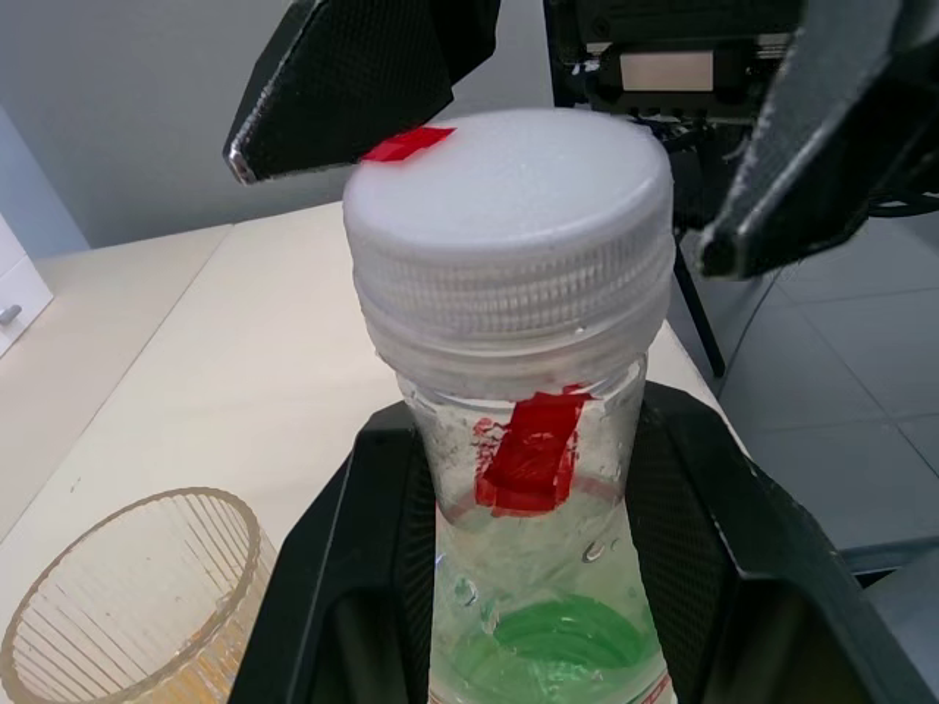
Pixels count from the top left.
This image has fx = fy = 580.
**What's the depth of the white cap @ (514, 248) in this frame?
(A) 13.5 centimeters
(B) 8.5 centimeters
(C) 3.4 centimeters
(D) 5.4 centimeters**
D

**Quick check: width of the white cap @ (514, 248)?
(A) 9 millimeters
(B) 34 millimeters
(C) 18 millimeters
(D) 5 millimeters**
B

